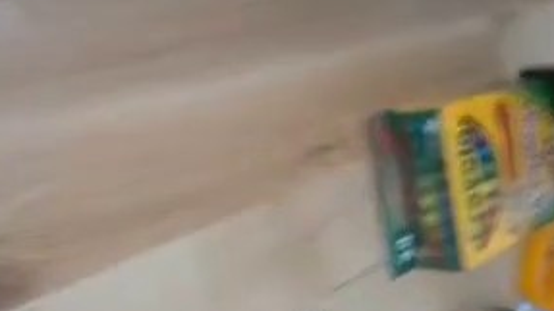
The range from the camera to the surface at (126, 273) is 7.5 inches.
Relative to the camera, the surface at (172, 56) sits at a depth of 8.1 inches.
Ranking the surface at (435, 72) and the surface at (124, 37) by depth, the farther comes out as the surface at (435, 72).
